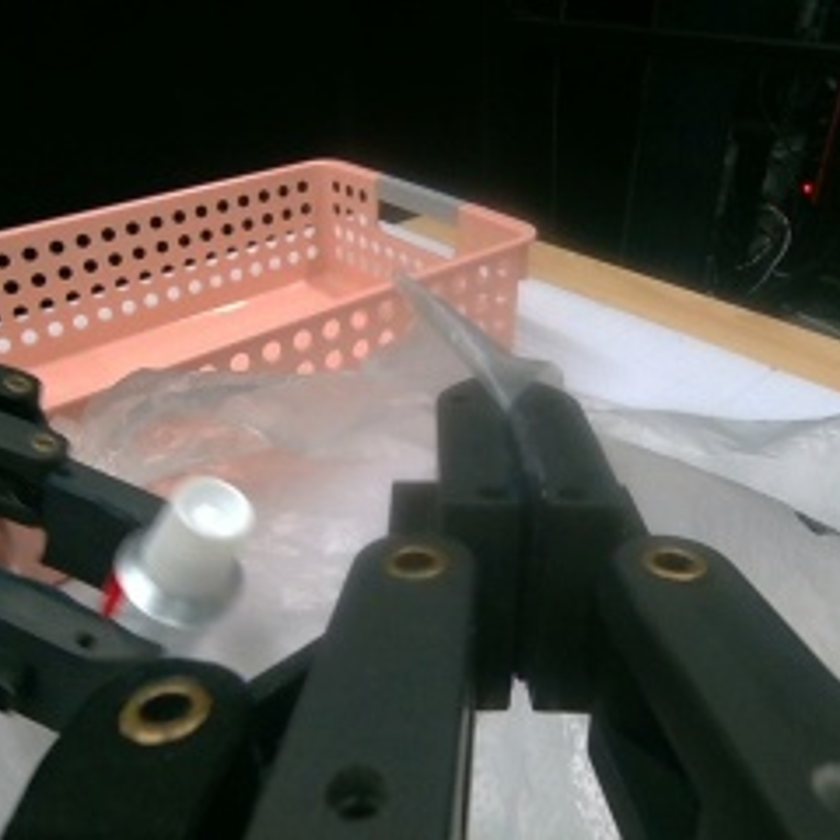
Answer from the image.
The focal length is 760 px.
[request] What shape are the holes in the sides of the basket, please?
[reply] Round
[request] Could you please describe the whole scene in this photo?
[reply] Black robotic gripper fingers are pinching a piece of thin, clear plastic above a table. A pink perforated basket sits behind them, and a tube-like item with a white top is near another dark mechanical arm on the left. The background is mostly dark, with a small red light on the right.
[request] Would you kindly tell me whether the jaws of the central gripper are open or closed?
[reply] Closed on the plastic
[request] Tell me the width of the white cap at (187, 540) in the real world. Report lengths in cm. Digits only.
[reply] 2.6
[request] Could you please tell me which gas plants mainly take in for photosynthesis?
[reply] Plants mainly take in carbon dioxide for photosynthesis.
